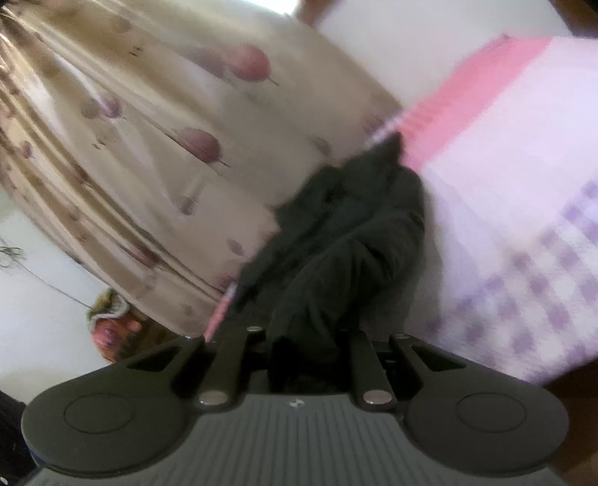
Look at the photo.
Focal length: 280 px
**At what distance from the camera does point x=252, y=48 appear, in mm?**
531

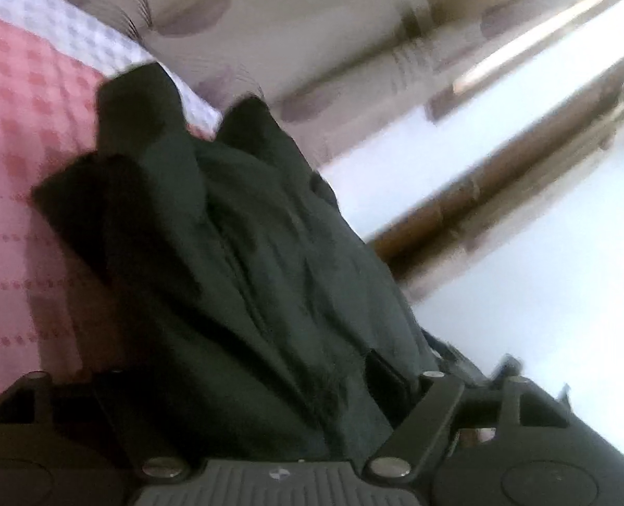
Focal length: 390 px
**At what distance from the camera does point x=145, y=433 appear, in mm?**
67

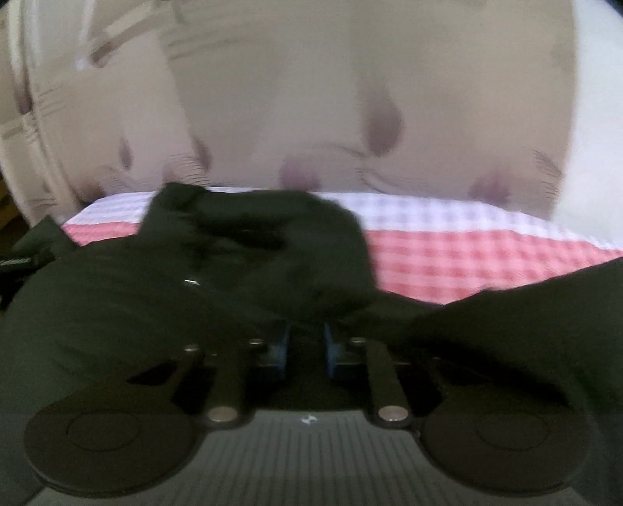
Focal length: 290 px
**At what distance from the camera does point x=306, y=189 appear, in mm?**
371

